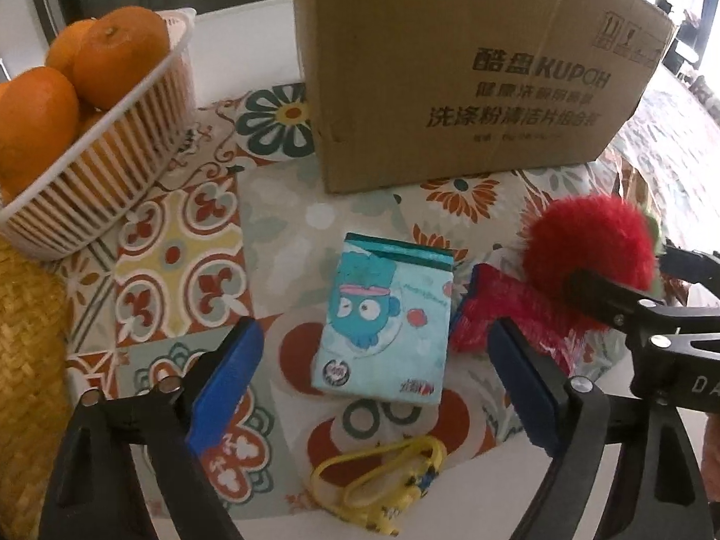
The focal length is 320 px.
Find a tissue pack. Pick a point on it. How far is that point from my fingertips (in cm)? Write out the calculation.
Where the fingertips would meet: pixel (374, 317), depth ≈ 13.1 cm
Tissue pack: pixel (387, 323), depth ≈ 12.3 cm
Ahead = object depth − fingertip depth = 12.3 − 13.1 = -0.8 cm
Right of the fingertips ≈ 0.5 cm
Down from the fingertips ≈ 0.1 cm
Total distance = √(ahead² + right² + down²) = √((-0.8)² + 0.5² + 0.1²) = 0.9 cm
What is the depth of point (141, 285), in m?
0.15
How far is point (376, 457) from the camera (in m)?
0.12
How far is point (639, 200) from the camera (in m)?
0.17
